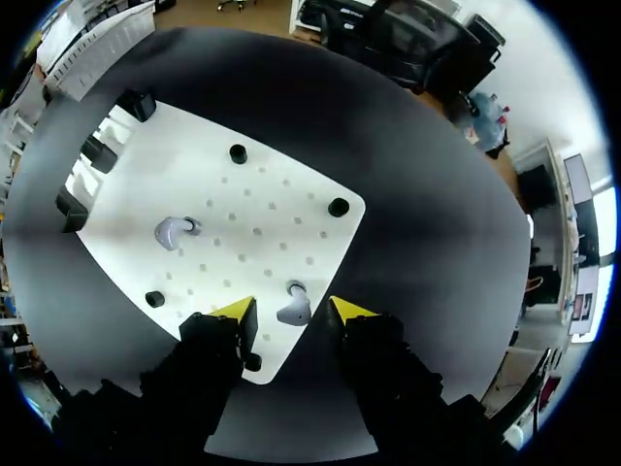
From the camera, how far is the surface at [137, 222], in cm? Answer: Depth: 12.4 cm.
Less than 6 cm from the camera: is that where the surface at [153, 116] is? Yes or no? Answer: no
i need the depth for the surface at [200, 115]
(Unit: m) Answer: Roughly 0.153 m.
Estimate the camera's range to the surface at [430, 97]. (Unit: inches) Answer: It's roughly 49.4 in from the lens.
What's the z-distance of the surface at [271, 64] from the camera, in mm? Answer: Close to 175 mm.
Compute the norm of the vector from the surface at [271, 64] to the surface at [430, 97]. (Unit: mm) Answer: About 1854 mm, straight-line.
